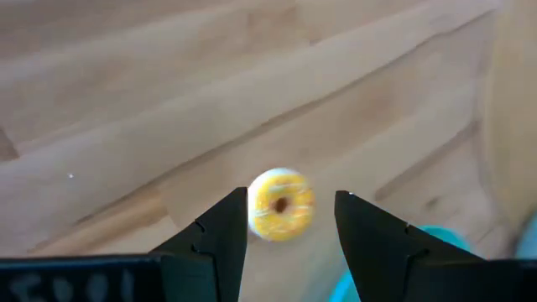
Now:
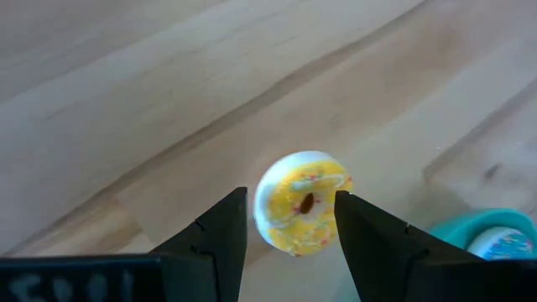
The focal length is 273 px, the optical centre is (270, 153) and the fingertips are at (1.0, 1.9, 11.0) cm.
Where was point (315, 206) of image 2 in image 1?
[287, 207]
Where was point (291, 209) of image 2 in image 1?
[268, 204]
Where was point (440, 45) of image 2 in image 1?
[383, 103]
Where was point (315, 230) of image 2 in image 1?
[286, 220]
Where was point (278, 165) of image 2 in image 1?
[261, 176]
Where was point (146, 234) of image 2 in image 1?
[170, 216]
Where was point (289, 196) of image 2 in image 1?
[267, 195]
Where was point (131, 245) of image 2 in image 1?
[159, 223]
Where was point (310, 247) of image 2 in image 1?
[281, 233]
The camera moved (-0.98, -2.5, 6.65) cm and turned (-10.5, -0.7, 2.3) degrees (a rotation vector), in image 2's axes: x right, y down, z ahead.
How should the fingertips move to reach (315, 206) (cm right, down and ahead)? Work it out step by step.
In image 1: (287, 207)
Lens distortion: small
Without the rotation = (287, 207) rotated by (10.5, 0.7, -2.3) degrees = (291, 156)
Shift in y = 156 - 206 = -50 px
Pixels from centre = 156 - 153 = 3 px
Depth = (focal length * move down - pixels from centre * move ahead) / shift = (273 * (-2.5) - 3 * 6.65) / (-50) = (-682.5 - 19.95) / (-50) = -702.45 / (-50) = 14.0 cm
Right of the camera = (x - centre x) * depth / focal length = (315 - 270) * 14.0 / 273 = 2.3 cm
Down from the camera = (y - centre y) * depth / focal length = (206 - 153) * 14.0 / 273 = 2.7 cm
Offset = (right, down, depth) - fingertips = (2.3, 2.7, 14.0) - (1.0, 1.9, 11.0) = (1.3, 0.8, 3.0) cm
Between the fingers? no
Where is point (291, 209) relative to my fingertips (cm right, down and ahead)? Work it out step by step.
In image 1: (268, 204)
Lens distortion: small
Without the rotation = (268, 204) rotated by (10.5, 0.7, -2.3) degrees = (272, 153)
Shift in y = 153 - 209 = -56 px
Pixels from centre = 153 - 153 = 0 px
Depth = (focal length * move down - pixels from centre * move ahead) / shift = (273 * (-2.5) - 0 * 6.65) / (-56) = (-682.5 - 0) / (-56) = -682.5 / (-56) = 12.2 cm
Right of the camera = (x - centre x) * depth / focal length = (291 - 270) * 12.2 / 273 = 0.9 cm
Down from the camera = (y - centre y) * depth / focal length = (209 - 153) * 12.2 / 273 = 2.5 cm
Offset = (right, down, depth) - fingertips = (0.9, 2.5, 12.2) - (1.0, 1.9, 11.0) = (-0.1, 0.6, 1.2) cm
Between the fingers? maybe
